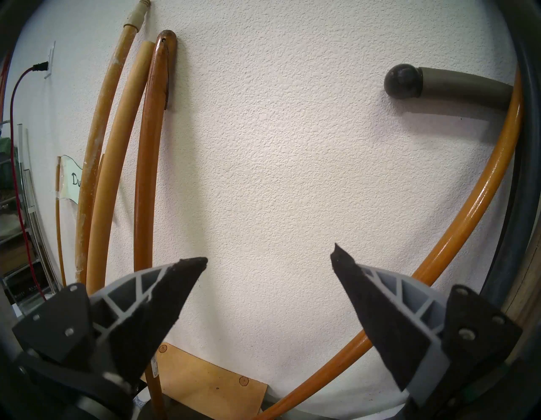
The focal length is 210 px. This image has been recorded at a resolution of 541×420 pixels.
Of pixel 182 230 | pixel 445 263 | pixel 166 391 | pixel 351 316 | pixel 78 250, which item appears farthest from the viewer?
pixel 166 391

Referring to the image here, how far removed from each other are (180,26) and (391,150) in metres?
0.387

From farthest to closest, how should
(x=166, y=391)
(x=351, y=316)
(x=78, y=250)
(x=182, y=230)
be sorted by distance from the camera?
1. (x=166, y=391)
2. (x=182, y=230)
3. (x=351, y=316)
4. (x=78, y=250)

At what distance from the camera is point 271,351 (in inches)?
17.74

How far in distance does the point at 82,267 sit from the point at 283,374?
1.664 feet

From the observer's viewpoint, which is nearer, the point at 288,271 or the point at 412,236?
the point at 412,236

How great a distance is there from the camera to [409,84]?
0.621 feet

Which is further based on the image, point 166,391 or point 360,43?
point 166,391

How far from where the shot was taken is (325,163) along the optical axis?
0.947 feet

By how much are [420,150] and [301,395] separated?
38.3 cm

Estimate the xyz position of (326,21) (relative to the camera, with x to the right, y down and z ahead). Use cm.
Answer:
(7.8, -24.5, 23.1)

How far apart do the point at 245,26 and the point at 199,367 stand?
31.75 inches

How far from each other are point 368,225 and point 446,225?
112 millimetres

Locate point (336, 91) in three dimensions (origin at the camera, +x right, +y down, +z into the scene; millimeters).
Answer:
(91, -154, 256)

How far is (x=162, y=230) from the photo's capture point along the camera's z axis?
429 millimetres

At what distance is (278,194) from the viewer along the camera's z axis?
12.78 inches

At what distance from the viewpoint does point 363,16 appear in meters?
0.214

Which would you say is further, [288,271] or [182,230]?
[182,230]

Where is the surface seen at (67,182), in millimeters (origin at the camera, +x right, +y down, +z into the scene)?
(-583, -74, 501)

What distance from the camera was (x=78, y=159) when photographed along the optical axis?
46.7 centimetres

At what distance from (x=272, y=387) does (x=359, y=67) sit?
2.457 feet

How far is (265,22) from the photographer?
0.254m

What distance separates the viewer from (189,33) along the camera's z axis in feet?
0.951
